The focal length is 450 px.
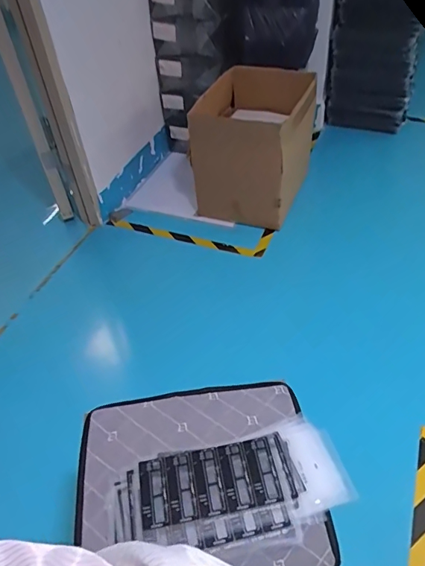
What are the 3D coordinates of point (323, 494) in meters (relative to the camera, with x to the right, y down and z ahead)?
(0.142, 0.272, 0.580)

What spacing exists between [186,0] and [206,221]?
0.799 meters

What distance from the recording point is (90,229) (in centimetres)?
180.1

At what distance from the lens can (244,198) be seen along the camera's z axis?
1.718 meters

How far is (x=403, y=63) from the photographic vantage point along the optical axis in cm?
186.1

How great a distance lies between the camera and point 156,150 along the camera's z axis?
209.3 centimetres

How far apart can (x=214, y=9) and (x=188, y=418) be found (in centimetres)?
157.3

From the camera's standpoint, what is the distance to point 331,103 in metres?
2.104

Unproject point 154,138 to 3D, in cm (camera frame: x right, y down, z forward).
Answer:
(-26.3, -66.0, 206.0)

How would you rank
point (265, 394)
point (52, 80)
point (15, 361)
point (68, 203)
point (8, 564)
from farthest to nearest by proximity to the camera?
point (68, 203) → point (15, 361) → point (52, 80) → point (265, 394) → point (8, 564)

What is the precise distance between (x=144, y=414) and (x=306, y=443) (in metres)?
0.248

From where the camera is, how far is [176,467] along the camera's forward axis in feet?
2.001

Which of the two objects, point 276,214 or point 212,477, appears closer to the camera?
point 212,477

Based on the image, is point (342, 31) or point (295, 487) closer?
point (295, 487)

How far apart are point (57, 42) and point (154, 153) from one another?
897 mm

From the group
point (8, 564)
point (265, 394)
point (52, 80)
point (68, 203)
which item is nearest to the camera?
point (8, 564)

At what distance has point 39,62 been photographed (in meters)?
1.166

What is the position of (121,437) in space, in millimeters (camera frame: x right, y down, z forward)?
(-140, 236, 691)

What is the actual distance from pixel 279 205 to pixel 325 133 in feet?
2.425

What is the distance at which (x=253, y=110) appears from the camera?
192.3 centimetres

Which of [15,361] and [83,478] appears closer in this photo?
[83,478]

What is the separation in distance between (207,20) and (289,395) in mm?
1528

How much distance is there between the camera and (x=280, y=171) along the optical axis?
59.14 inches
